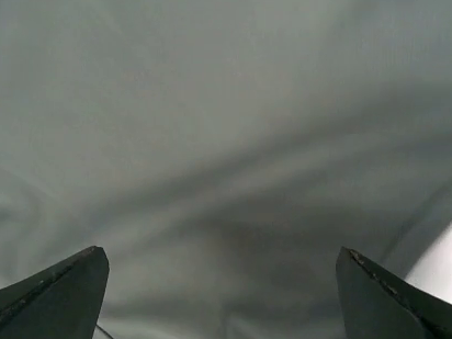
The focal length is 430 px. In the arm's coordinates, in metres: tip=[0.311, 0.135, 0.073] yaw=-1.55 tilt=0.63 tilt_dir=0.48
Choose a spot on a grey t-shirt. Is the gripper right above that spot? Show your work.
Grey t-shirt: pixel (218, 111)
Going straight down, the gripper lands at: (266, 206)
Gap right in the image ≈ -0.023 m
Gap up in the image ≈ 0.043 m
Image right, in the arm's axes = (cos(yaw), sin(yaw)) = (cos(-1.55), sin(-1.55)) = (0.021, -1.000)
Image up, in the arm's axes = (-sin(yaw), cos(yaw)) = (1.000, 0.021)
Move = gap right · image right + gap up · image up = -0.023 · (0.021, -1.000) + 0.043 · (1.000, 0.021) = (0.043, 0.024) m
Target = tip + move = (0.311, 0.135) + (0.043, 0.024) = (0.354, 0.159) m
Distance to move = √(0.043² + 0.024²) = 0.049 m
Lined up (within 0.02 m)? 0.049 ≥ 0.02, so no
